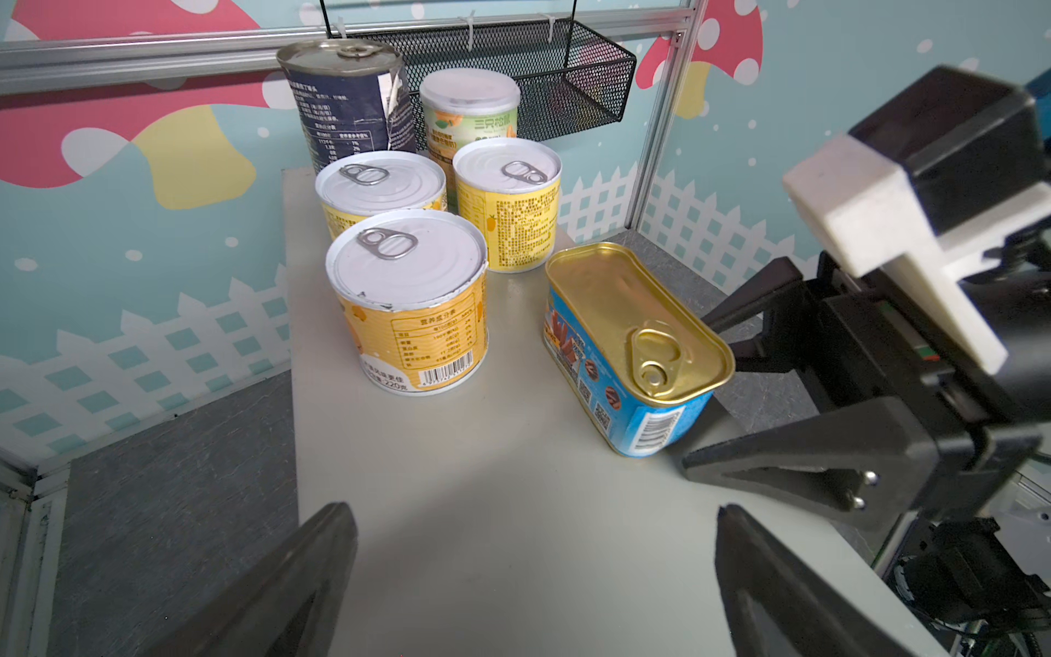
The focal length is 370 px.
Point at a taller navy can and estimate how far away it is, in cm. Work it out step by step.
Location: (345, 76)
Edges: (298, 109), (405, 87)
Apparent size = √((405 − 298)² + (109 − 87)²) = 109 px
Real size ≈ 6.6 cm
Depth = focal length × real size / apparent size = 370 × 6.6 / 109 = 22.4 cm
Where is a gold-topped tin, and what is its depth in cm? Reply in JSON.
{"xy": [669, 359], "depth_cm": 16.1}
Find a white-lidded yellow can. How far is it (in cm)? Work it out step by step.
Location: (509, 172)
Edges: (507, 138), (507, 272)
Apparent size = 272 − 138 = 134 px
Real size ≈ 9.3 cm
Depth = focal length × real size / apparent size = 370 × 9.3 / 134 = 25.7 cm
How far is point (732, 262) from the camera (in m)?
0.84
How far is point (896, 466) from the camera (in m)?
0.12
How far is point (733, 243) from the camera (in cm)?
82.5
